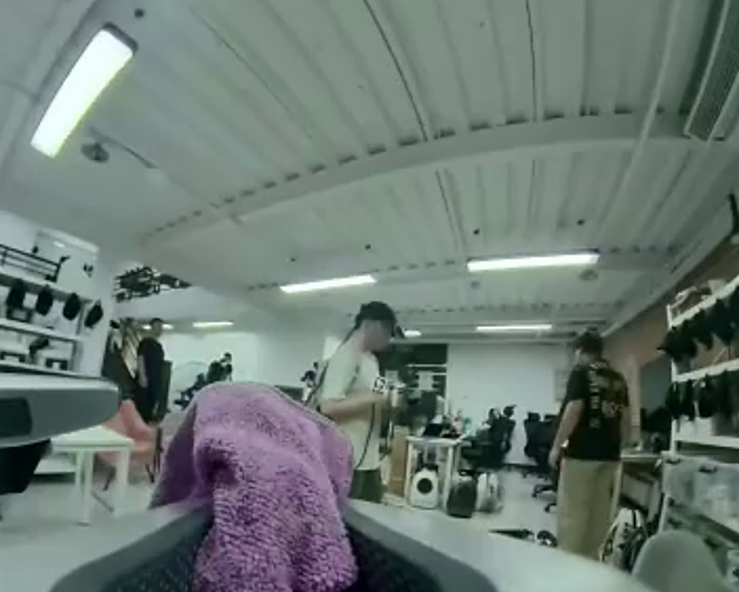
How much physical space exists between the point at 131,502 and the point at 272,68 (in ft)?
11.876

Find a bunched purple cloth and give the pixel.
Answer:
(257,515)

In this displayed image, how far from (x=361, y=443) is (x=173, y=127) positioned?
255.5cm

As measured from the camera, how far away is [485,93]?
6.413ft

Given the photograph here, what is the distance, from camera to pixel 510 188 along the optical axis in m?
2.839

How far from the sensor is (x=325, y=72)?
1789 millimetres

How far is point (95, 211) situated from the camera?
2814 millimetres

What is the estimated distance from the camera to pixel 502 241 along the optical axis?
3719mm

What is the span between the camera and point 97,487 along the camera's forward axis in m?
1.921

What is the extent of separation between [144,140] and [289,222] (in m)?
1.696

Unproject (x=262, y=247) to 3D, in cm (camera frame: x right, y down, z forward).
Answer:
(-135.1, -65.1, 393.0)

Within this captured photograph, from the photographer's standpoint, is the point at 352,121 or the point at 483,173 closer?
the point at 352,121

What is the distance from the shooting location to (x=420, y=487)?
3.550 metres

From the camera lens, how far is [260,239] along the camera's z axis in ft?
12.260

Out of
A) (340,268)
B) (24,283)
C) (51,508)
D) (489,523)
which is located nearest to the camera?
(51,508)

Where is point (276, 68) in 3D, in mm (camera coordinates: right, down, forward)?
(-479, -1414, 1711)

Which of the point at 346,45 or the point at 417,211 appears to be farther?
the point at 417,211

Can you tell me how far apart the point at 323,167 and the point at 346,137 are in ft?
1.284
